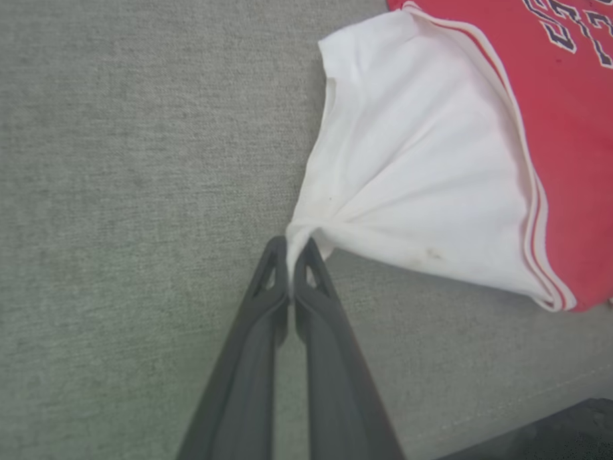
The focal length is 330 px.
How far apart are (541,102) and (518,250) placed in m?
0.087

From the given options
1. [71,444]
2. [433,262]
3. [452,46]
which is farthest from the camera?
[452,46]

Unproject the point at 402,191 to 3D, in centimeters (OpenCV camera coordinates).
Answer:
(4.0, -1.6, 13.7)

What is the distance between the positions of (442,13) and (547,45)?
74 mm

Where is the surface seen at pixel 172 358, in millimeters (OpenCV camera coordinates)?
(-47, 45, 116)

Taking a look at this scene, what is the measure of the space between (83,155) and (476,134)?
16.9 cm

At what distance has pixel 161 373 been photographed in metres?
0.114

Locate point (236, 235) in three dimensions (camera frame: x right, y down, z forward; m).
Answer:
(-0.028, 0.002, 0.129)

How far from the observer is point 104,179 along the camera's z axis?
12.3cm

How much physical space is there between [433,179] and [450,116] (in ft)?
0.116

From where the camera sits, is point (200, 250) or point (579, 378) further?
point (579, 378)

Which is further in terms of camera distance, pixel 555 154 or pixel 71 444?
pixel 555 154

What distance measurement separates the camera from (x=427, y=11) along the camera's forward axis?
17.0 cm

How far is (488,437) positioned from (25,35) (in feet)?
0.877

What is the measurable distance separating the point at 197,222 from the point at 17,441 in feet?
0.300

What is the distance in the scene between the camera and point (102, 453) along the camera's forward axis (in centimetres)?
10.6

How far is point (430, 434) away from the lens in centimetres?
13.6

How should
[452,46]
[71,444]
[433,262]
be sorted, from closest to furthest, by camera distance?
[71,444]
[433,262]
[452,46]

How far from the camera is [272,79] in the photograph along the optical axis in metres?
0.148

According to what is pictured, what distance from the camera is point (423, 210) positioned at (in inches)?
5.45

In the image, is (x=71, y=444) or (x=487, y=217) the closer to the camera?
(x=71, y=444)

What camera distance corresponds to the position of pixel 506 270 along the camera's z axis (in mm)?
143

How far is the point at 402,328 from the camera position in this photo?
0.139 meters
